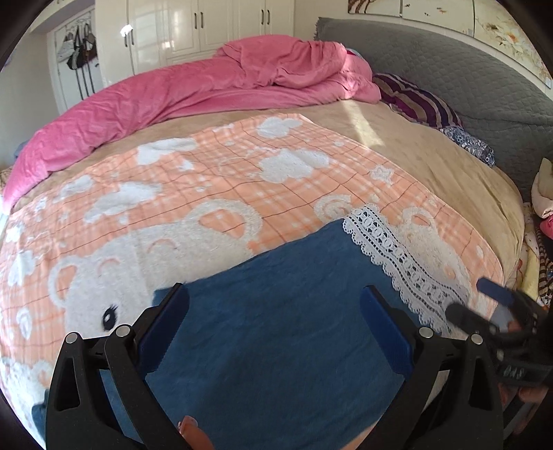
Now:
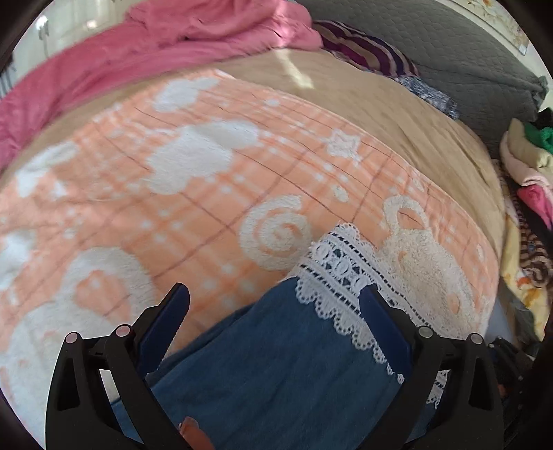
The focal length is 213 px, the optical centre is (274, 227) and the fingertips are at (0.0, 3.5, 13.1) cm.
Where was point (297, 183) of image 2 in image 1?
[349, 189]
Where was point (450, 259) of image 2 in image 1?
[451, 250]
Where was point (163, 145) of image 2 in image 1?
[268, 157]
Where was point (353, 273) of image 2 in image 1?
[373, 226]
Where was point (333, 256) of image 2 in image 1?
[363, 215]
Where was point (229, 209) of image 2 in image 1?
[310, 196]
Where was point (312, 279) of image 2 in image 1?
[351, 222]
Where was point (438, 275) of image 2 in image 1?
[436, 252]
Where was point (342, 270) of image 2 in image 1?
[367, 223]
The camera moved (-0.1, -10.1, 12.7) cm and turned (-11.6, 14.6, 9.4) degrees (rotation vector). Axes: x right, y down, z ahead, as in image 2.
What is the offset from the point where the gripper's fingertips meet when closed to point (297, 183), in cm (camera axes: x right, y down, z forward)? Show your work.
Match in image 1: (349, 189)
Lens distortion: too large to triangulate
Depth ≈ 20.5 cm
Right of the camera ≈ 2.2 cm
Down from the camera ≈ -4.4 cm
From the fingertips = (right, down, depth) − fingertips = (2.2, -4.4, 20.5) − (0.0, 3.5, 13.1) = (2.2, -7.9, 7.4) cm
Between the fingers? no
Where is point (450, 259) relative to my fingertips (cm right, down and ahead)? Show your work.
Match in image 1: (451, 250)
Lens distortion: too large to triangulate
Depth ≈ 18.3 cm
Right of the camera ≈ 20.7 cm
Down from the camera ≈ 3.7 cm
From the fingertips = (right, down, depth) − fingertips = (20.7, 3.7, 18.3) − (0.0, 3.5, 13.1) = (20.7, 0.2, 5.2) cm
Between the fingers? no
